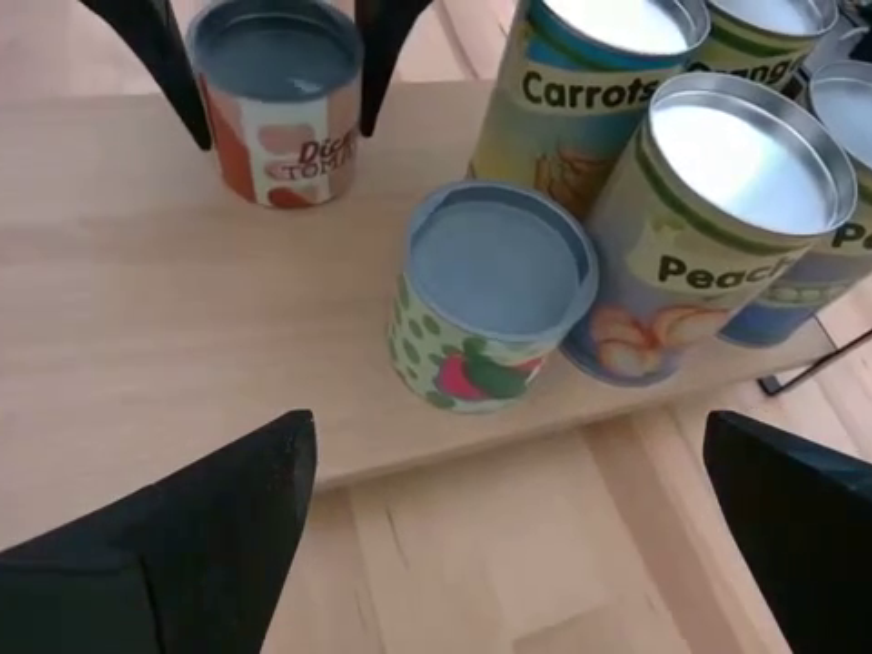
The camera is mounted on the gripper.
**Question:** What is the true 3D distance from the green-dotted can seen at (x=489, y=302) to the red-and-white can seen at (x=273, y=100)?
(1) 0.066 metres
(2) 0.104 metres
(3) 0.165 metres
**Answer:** 2

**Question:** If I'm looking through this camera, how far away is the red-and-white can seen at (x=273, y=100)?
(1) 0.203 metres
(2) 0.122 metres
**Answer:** 1

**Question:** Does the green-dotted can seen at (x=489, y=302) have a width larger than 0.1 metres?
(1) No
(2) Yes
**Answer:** 1

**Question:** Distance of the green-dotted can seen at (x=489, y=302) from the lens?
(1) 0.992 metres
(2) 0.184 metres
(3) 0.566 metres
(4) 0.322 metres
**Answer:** 2

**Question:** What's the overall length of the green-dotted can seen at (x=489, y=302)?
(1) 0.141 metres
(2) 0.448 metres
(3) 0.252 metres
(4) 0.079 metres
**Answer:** 4

